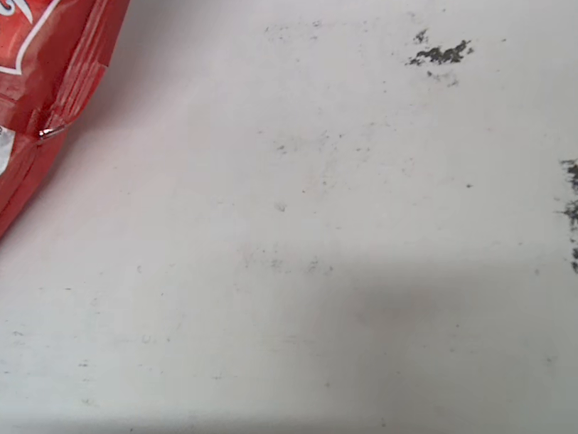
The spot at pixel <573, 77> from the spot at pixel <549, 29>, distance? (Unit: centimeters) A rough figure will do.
approximately 3 cm
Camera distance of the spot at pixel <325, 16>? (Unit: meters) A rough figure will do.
approximately 0.25 m
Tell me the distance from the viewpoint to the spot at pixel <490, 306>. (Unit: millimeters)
approximately 173 mm
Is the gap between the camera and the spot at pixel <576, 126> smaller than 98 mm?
no
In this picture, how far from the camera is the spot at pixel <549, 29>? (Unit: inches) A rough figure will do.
approximately 9 in
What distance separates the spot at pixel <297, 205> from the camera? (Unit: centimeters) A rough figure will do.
approximately 20 cm
